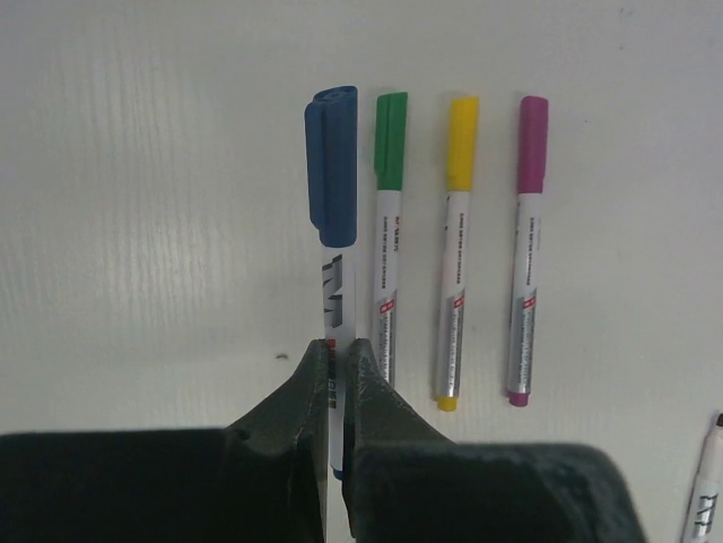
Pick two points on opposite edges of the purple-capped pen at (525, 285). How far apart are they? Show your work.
Physical size ≈ 14.1 cm
Endpoints: (519, 406), (535, 97)
Size in pixels = √((535 − 519)² + (406 − 97)²) = 309 px
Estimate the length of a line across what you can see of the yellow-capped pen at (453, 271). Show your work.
Physical size ≈ 13.8 cm
Endpoints: (444, 409), (465, 97)
Size in pixels = √((465 − 444)² + (409 − 97)²) = 313 px
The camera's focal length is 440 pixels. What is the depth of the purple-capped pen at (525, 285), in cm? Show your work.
Distance = focal length × physical size / size in pixels = 440 × 14.1 / 309 = 20.1 cm
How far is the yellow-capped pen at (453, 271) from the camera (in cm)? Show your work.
Distance = focal length × physical size / size in pixels = 440 × 13.8 / 313 = 19.4 cm
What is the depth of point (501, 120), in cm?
19.7
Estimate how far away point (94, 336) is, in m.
0.180
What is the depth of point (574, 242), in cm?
21.0
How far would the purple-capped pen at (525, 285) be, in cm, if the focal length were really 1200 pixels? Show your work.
Distance = focal length × physical size / size in pixels = 1200 × 14.1 / 309 = 54.8 cm
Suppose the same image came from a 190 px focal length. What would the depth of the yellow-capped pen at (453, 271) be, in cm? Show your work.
Distance = focal length × physical size / size in pixels = 190 × 13.8 / 313 = 8.4 cm
